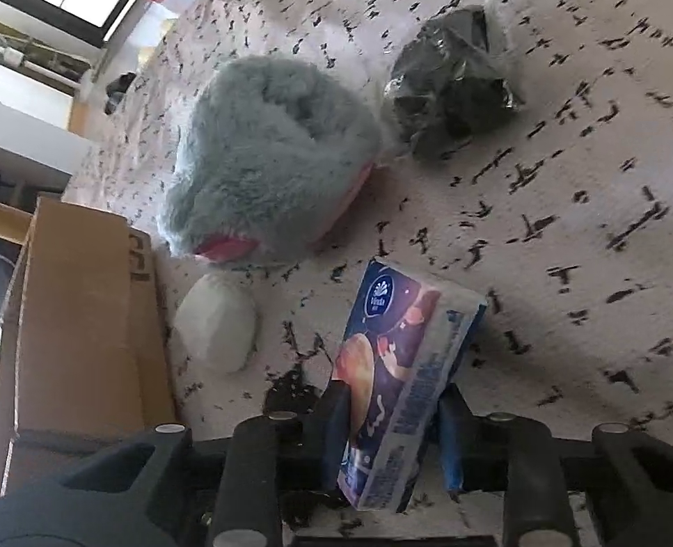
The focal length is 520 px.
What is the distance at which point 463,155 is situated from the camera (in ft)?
0.652

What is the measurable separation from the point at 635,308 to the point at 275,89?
0.148m

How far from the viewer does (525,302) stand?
0.513ft

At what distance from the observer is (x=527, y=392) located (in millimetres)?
159

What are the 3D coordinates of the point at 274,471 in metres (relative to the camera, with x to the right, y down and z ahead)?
(-0.010, 0.031, 0.076)

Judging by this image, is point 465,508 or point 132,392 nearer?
point 465,508

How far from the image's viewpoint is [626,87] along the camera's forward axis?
153 millimetres

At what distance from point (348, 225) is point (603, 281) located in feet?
0.376

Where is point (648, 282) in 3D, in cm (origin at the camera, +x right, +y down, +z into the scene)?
(9.1, 0.3, 13.3)

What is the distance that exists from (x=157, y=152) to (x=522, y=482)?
456mm

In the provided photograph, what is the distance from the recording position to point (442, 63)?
17.8 centimetres

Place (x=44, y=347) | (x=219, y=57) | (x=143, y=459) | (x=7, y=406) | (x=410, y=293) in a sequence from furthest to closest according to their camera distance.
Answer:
(x=219, y=57) > (x=7, y=406) > (x=44, y=347) > (x=410, y=293) > (x=143, y=459)

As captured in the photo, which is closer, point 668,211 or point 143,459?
point 143,459

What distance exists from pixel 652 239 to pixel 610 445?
8.5 cm

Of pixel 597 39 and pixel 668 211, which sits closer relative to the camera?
pixel 668 211

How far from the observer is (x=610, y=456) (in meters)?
0.074

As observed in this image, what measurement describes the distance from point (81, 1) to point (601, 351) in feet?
11.355

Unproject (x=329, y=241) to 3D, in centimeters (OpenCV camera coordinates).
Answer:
(-0.3, -1.4, 22.8)

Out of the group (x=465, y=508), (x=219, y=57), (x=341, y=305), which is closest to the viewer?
(x=465, y=508)

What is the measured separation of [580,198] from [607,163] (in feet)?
0.050

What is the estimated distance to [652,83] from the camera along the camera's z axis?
14.7cm

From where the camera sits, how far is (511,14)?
0.205m

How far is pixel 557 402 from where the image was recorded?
150 mm
